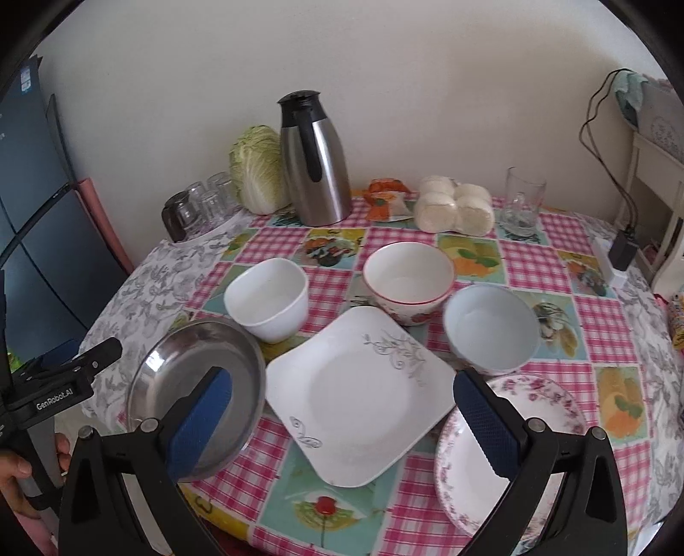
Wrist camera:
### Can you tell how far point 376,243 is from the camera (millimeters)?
about 453 mm

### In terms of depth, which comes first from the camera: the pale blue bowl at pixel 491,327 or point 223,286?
the pale blue bowl at pixel 491,327

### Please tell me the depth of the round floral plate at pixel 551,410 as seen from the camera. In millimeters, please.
about 198 mm

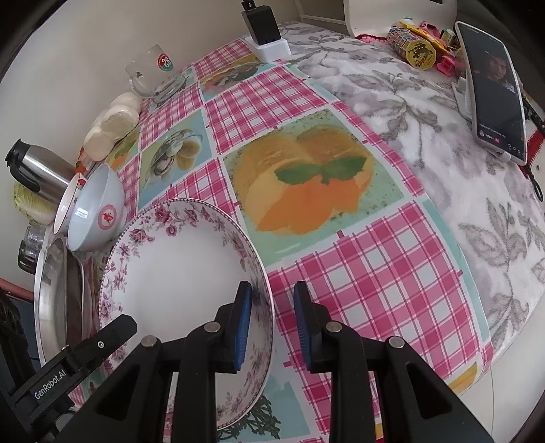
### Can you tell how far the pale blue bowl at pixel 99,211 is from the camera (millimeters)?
about 157 mm

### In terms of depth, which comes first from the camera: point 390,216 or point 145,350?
point 145,350

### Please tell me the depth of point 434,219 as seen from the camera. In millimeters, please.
about 112 mm

